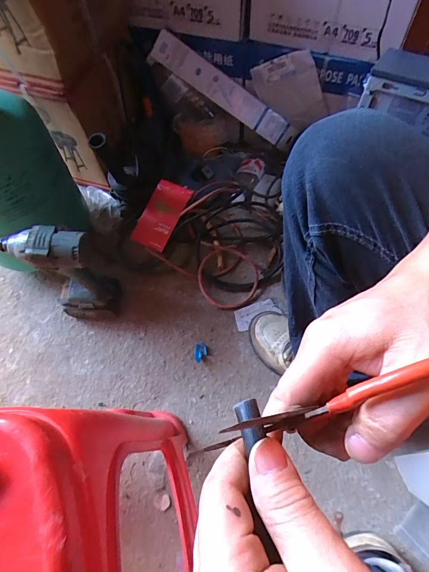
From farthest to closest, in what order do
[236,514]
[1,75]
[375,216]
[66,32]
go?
[1,75]
[66,32]
[375,216]
[236,514]

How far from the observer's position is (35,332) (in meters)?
0.73

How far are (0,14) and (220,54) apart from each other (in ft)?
1.39

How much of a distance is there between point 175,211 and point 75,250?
1.009 feet

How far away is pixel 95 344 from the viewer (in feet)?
2.32

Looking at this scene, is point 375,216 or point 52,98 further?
point 52,98

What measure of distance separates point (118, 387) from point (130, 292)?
208 millimetres

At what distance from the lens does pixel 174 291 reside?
2.501 ft

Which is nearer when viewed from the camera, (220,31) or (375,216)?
(375,216)

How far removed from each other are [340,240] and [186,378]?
45.0 cm

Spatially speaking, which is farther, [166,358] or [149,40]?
[149,40]

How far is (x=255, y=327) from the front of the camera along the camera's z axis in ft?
2.18

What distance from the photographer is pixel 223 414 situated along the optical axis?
24.68 inches

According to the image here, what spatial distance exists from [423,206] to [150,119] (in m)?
0.72

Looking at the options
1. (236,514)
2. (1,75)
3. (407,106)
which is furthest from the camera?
(1,75)

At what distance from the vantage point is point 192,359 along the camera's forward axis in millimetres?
687

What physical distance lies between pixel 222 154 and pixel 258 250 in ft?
0.95

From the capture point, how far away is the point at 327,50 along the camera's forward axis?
700 mm

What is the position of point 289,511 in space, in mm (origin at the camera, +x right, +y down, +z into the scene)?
(31, 92, 140)

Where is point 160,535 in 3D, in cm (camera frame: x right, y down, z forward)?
(-8.7, 40.6, 56.0)

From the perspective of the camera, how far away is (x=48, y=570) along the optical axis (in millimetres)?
196

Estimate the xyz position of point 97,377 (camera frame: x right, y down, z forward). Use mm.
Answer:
(-230, 179, 674)

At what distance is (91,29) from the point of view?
0.66m
